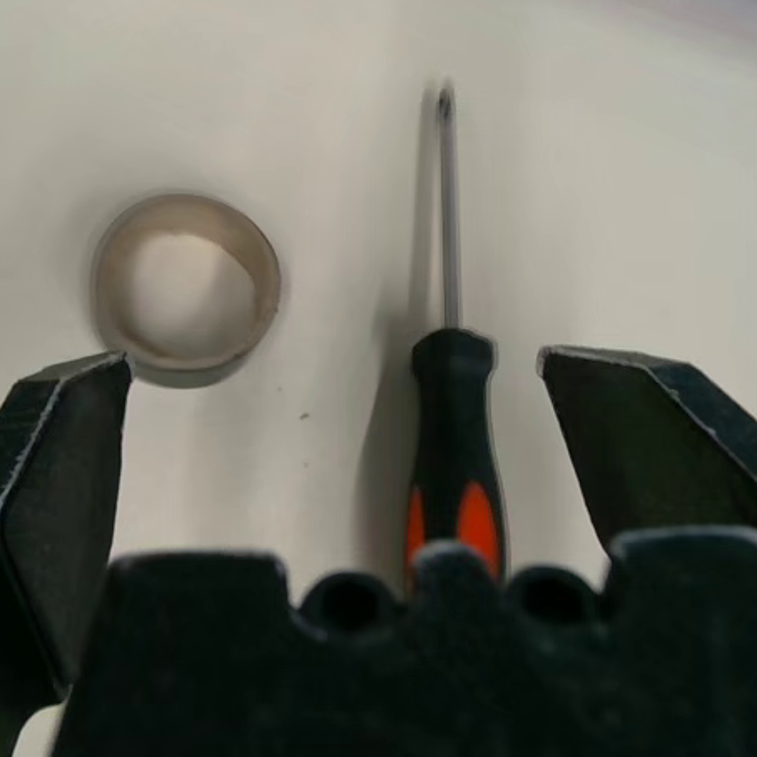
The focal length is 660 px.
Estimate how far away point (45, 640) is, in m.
0.06
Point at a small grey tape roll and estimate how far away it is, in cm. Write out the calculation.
Position in the image: (164, 214)
Edge pixels: (186, 194), (186, 385)
Apparent size = 385 - 194 = 191 px
Real size ≈ 5.0 cm
Depth = focal length * real size / apparent size = 660 * 5.0 / 191 = 17.3 cm
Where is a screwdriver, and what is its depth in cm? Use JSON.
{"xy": [455, 498], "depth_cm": 16.9}
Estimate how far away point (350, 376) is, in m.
0.18
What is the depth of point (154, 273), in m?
0.17
